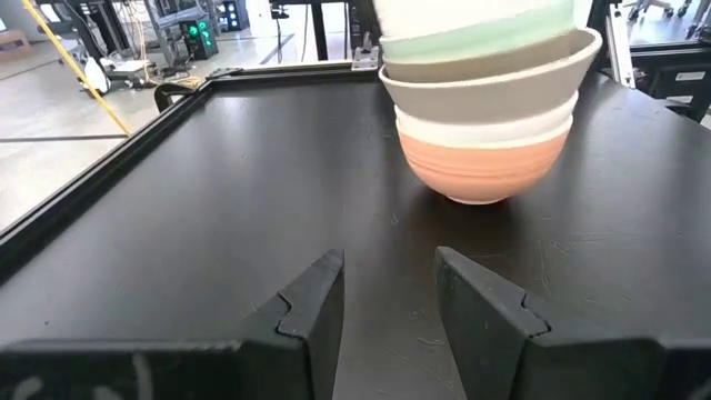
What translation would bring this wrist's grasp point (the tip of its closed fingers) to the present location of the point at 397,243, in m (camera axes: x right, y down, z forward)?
(0.024, 0.016, 0.205)

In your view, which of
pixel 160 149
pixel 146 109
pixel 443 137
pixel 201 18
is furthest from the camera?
pixel 201 18

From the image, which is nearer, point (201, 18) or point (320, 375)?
point (320, 375)

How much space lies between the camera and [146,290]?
0.295 m

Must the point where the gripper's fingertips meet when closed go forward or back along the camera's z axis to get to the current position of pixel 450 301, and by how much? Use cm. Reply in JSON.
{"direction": "back", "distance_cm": 1.8}

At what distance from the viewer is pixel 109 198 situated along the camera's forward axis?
1.365 feet

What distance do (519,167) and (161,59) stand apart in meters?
5.359

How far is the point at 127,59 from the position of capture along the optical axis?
4.152 metres

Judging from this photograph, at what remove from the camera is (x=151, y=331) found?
10.33 inches

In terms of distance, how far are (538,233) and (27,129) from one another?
429.5cm

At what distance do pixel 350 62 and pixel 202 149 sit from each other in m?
0.383

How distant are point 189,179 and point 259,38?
5366mm

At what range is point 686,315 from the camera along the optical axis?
0.774ft

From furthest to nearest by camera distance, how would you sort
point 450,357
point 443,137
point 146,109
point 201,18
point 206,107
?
point 201,18 → point 146,109 → point 206,107 → point 443,137 → point 450,357

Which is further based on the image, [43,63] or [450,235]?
[43,63]

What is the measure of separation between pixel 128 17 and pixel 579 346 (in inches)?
211.20

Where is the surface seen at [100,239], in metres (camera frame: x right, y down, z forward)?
(-0.257, 0.036, 0.355)

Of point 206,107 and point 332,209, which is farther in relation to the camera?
point 206,107

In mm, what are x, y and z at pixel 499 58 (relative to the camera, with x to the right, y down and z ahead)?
(89, -91, 225)

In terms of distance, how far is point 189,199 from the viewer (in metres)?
0.402

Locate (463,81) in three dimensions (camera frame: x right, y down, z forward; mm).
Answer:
(68, -78, 230)

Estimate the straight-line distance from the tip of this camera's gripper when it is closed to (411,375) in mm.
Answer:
142

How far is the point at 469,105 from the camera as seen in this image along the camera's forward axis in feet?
0.786

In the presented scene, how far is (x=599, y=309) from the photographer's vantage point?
9.61 inches

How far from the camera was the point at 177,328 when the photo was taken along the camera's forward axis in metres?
0.263

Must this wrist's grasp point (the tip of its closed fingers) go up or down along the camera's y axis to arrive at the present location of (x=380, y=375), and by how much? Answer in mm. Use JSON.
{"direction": "down", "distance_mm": 87}

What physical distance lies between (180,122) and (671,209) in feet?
2.140
